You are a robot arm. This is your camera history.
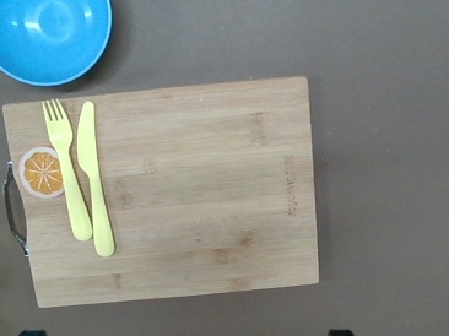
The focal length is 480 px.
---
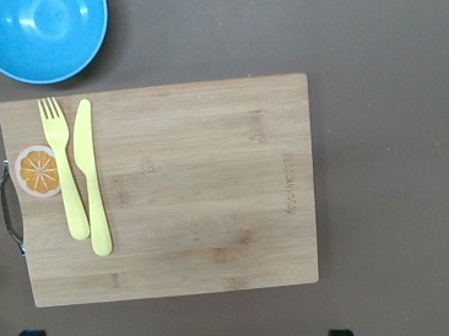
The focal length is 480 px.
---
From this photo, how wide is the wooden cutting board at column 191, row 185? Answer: Approx. 32.4 centimeters.
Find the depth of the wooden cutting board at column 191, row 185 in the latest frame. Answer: Approx. 52.1 centimeters.
